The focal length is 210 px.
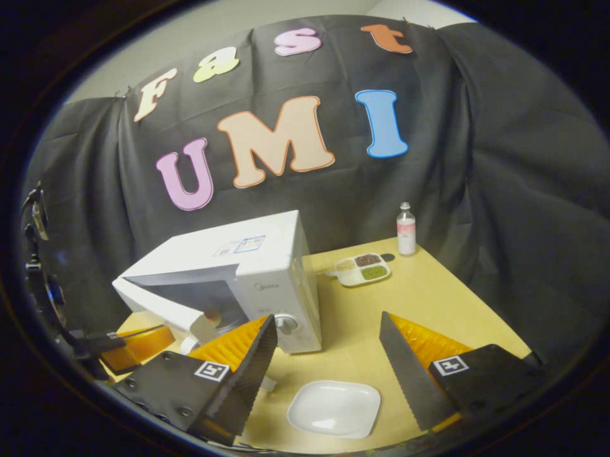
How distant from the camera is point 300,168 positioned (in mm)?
661

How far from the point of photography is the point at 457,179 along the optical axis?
62.6 centimetres

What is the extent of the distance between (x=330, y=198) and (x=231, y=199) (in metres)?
0.361

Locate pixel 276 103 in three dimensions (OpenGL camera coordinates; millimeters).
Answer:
(-109, 489, -569)

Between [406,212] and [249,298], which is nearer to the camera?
[249,298]

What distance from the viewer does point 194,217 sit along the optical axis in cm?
75.8

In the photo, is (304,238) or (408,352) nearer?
(408,352)

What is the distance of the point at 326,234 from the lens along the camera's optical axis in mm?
755

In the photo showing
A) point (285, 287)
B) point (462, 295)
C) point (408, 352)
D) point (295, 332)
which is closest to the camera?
point (408, 352)

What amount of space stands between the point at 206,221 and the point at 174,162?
0.325m

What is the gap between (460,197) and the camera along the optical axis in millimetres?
663

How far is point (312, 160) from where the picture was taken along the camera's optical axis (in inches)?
25.46

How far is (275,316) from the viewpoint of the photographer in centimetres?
28.5

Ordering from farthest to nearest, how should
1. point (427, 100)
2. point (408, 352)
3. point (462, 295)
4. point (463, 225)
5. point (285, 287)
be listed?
point (463, 225)
point (427, 100)
point (462, 295)
point (285, 287)
point (408, 352)

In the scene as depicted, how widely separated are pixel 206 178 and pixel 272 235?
51.0 cm

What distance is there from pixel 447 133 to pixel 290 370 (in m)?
0.973

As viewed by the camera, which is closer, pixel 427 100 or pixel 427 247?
pixel 427 100

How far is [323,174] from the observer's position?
66.7 centimetres

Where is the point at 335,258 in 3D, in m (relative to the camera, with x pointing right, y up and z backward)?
(0.110, -0.123, -0.719)

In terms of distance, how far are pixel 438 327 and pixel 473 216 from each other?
0.647 meters

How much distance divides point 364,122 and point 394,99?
166mm

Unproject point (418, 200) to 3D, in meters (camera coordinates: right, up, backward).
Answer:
(0.428, 0.123, -0.681)

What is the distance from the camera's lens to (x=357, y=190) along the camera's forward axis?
68.3 centimetres
